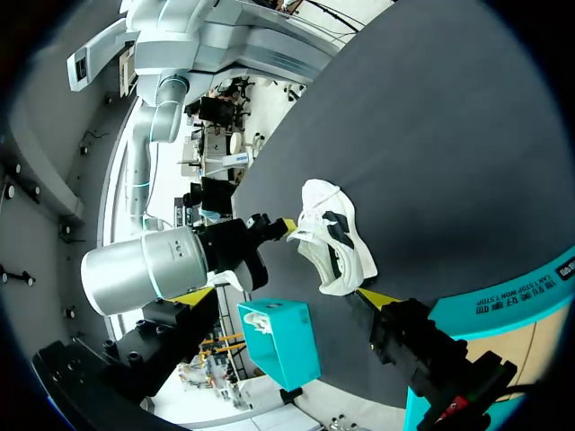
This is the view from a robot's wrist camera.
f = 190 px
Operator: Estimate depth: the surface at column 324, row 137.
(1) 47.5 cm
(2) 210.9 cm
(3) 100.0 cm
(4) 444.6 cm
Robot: 1
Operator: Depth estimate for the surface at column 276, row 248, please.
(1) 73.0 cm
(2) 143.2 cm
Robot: 1
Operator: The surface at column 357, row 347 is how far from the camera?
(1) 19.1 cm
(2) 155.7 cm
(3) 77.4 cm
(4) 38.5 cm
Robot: 4
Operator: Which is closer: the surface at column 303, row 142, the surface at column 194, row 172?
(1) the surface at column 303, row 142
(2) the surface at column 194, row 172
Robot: 1
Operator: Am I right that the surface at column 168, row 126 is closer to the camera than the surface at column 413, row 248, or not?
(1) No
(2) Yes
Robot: 1
